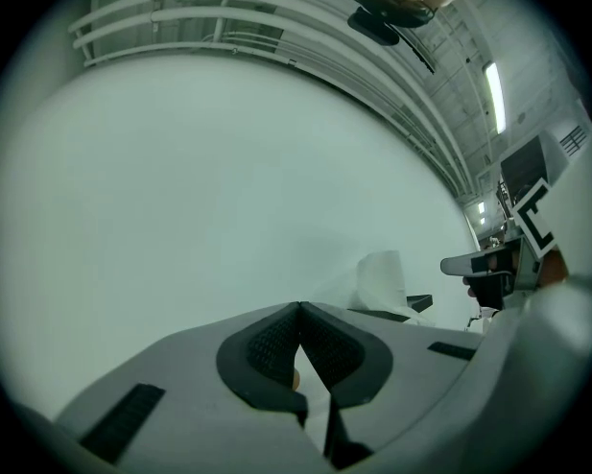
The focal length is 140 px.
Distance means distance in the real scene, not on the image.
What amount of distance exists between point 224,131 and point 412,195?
0.827m

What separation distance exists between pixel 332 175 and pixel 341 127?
0.392 meters

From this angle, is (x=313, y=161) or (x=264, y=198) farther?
(x=313, y=161)

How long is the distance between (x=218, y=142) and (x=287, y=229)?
0.248m

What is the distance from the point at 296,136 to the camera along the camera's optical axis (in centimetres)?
37.2

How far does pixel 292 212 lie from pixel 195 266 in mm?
185

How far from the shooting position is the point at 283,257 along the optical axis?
235mm

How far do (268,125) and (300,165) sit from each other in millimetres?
170

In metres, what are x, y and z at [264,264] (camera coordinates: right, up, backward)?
(-0.049, -0.042, -0.219)

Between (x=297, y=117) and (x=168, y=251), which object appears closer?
(x=168, y=251)

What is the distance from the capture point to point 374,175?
47.9 centimetres

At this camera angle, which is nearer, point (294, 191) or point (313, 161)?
point (294, 191)

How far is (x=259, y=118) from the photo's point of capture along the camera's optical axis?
1.127ft

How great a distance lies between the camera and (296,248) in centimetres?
25.0

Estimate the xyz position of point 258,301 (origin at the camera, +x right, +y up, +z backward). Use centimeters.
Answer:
(-5.4, -9.4, -19.8)

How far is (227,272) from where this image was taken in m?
0.194

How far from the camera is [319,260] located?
0.260 m

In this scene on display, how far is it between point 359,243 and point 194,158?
1.286ft

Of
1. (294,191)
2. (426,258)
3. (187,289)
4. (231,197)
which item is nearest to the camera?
(187,289)

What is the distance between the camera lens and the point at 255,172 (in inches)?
10.63

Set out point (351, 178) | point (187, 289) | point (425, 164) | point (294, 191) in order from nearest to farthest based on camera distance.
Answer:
point (187, 289)
point (294, 191)
point (351, 178)
point (425, 164)

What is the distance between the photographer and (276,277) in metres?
0.220

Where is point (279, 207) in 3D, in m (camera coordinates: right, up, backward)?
(-0.030, 0.054, -0.264)
